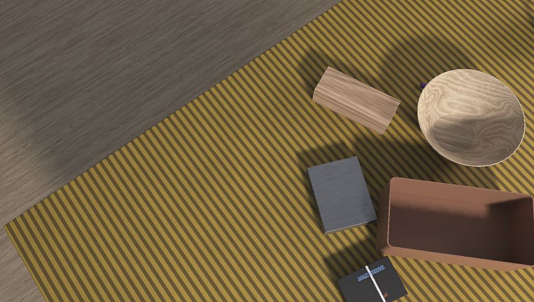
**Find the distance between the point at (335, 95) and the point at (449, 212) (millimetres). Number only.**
248

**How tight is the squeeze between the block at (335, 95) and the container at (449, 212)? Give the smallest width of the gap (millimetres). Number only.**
91

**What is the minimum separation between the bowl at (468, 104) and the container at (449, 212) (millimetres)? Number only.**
30

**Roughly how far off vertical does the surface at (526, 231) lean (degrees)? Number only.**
0

